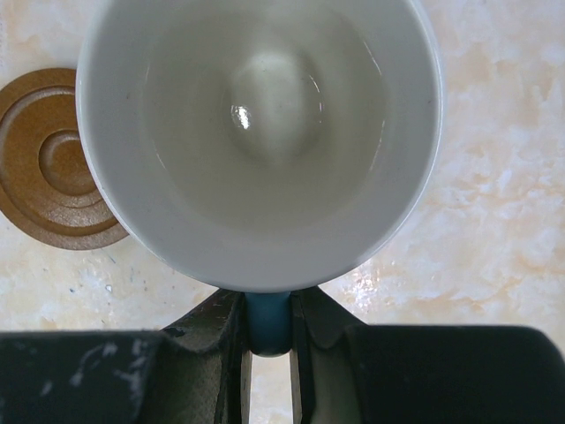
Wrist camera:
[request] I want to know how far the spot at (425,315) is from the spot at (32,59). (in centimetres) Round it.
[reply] approximately 30 centimetres
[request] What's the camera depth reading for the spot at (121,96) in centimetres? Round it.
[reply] approximately 9 centimetres
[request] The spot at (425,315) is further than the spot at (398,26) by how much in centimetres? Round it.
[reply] approximately 16 centimetres
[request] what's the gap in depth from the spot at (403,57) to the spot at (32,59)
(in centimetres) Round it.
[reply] approximately 11 centimetres
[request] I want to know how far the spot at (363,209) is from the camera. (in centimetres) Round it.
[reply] approximately 10 centimetres
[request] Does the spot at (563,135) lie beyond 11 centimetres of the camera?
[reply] yep
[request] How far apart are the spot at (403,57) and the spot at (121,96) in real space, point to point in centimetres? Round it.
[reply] approximately 7 centimetres
